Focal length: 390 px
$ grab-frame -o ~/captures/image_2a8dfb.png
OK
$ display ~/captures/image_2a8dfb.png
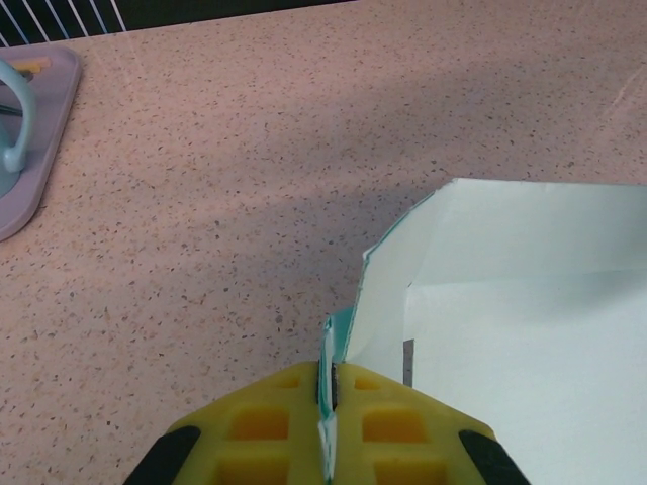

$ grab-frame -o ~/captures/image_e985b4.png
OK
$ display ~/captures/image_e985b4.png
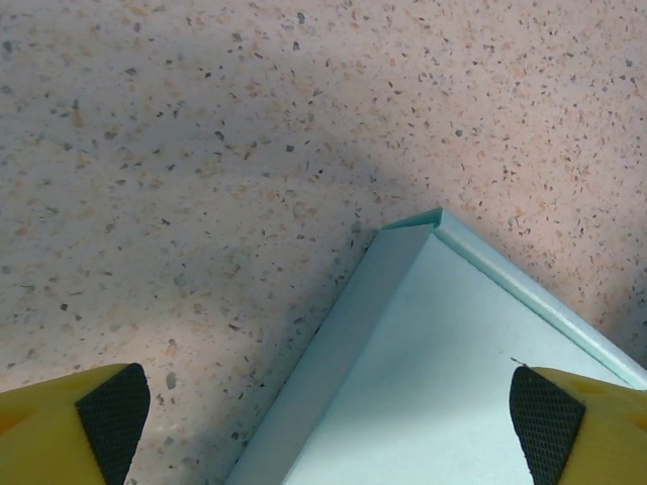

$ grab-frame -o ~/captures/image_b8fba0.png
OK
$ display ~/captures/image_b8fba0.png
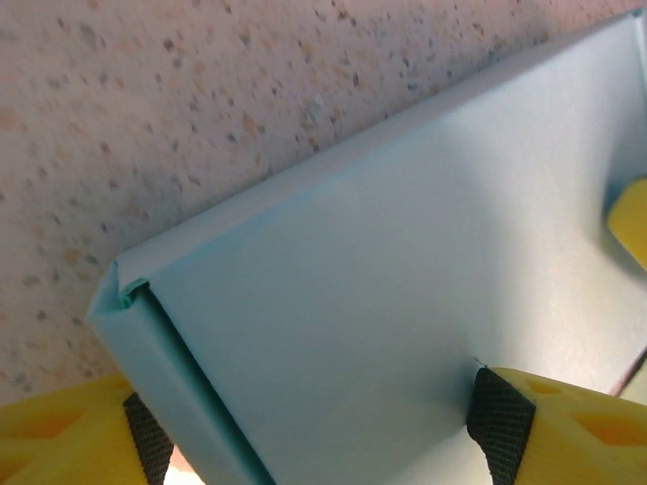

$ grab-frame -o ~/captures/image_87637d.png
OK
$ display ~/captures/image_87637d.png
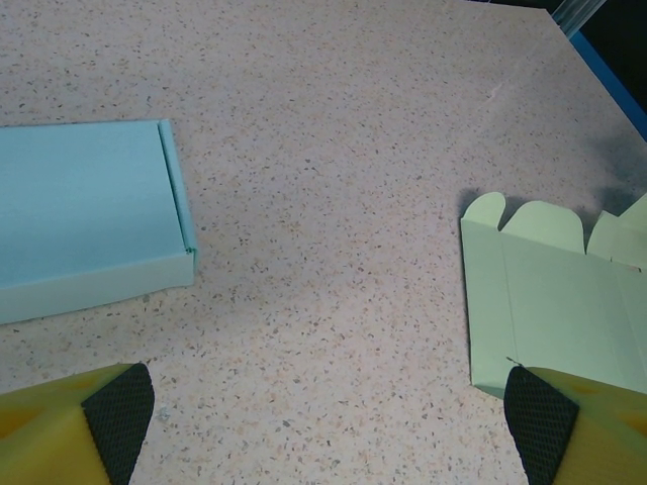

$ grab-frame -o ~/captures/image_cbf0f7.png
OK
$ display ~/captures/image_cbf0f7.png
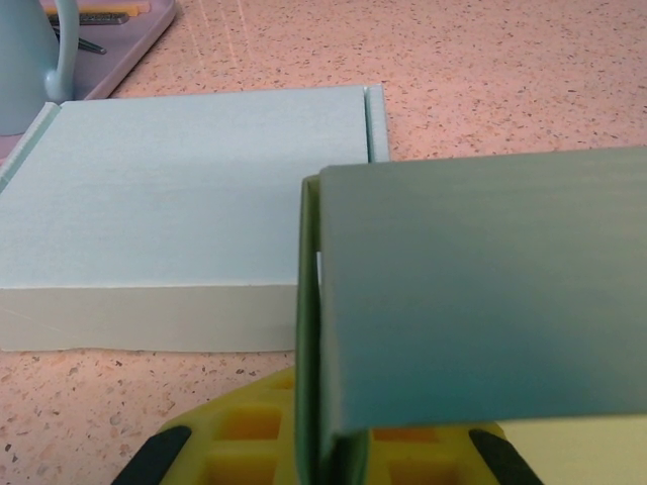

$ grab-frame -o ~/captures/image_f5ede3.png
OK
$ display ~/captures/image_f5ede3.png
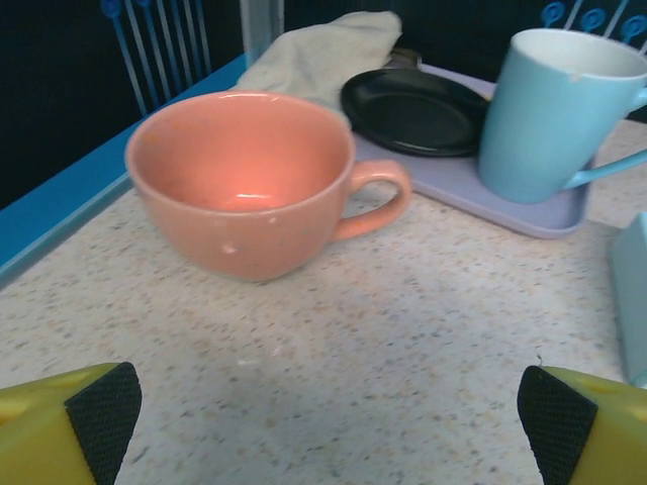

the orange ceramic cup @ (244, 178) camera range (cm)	26
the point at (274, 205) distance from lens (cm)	27
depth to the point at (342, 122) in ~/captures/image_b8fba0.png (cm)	12
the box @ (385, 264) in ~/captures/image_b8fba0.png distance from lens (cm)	8
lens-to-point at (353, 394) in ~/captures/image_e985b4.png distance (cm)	11
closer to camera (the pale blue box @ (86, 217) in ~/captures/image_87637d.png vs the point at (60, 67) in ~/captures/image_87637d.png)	pale blue box @ (86, 217) in ~/captures/image_87637d.png
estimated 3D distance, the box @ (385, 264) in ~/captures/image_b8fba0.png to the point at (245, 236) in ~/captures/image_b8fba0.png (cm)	3
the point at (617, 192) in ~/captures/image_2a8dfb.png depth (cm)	12
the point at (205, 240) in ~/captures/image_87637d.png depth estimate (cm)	28
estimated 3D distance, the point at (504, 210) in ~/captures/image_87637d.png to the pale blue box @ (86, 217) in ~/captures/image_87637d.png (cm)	36
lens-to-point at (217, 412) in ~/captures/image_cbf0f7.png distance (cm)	7
